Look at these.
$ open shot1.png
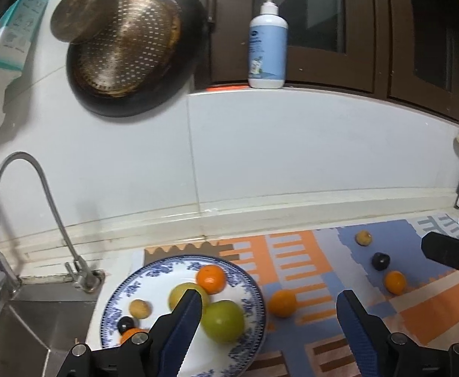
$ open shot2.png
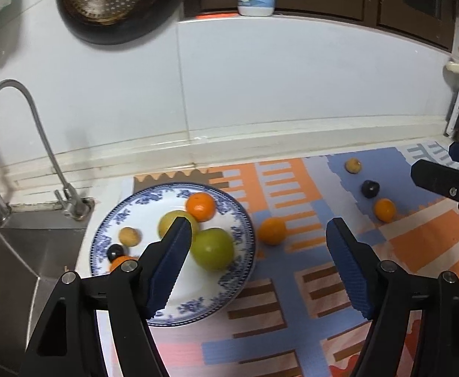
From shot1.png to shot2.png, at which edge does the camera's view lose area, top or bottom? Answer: top
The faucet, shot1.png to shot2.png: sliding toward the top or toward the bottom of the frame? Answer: toward the top
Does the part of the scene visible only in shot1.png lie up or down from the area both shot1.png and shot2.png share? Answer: up
